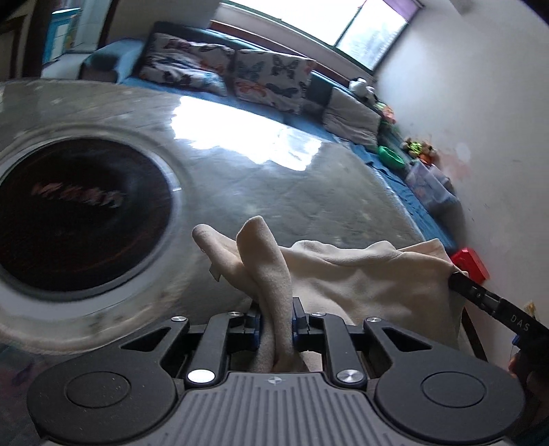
Figure out the depth difference between point (276, 67) and the closer point (256, 130) 1.09 metres
Figure out the depth difference between point (362, 125) and the closer point (463, 233) 0.38 metres
I'd like the distance from the camera to point (248, 56). 1.47 metres
Find the depth of point (275, 89). 1.66 metres
Distance from point (256, 130) to point (275, 89)? 1.50 metres
Quick one: depth of point (304, 69)? 1.62 metres
